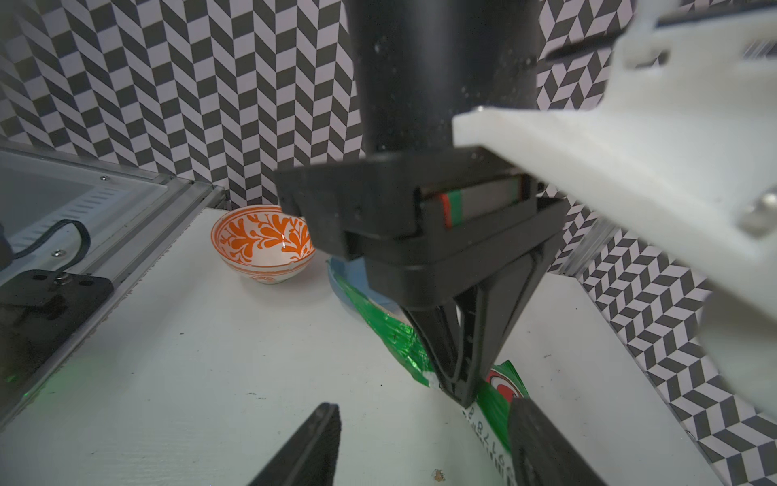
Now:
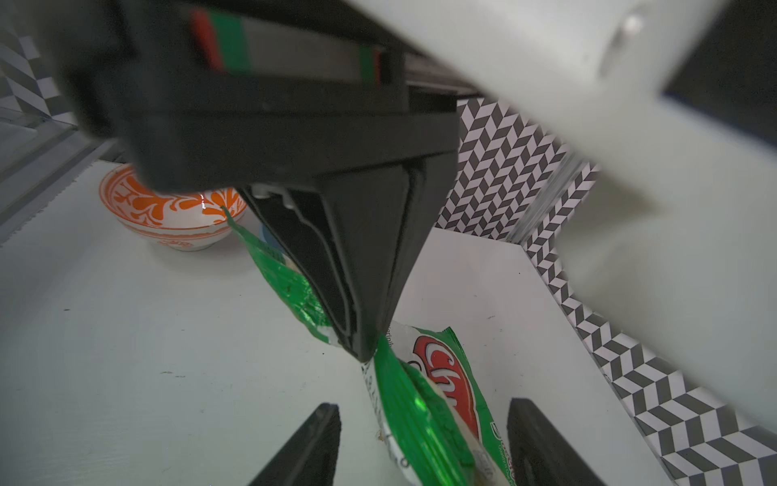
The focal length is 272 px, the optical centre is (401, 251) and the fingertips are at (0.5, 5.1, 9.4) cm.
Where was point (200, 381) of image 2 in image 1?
[277, 404]
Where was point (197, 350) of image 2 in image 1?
[275, 374]
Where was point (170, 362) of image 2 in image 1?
[253, 384]
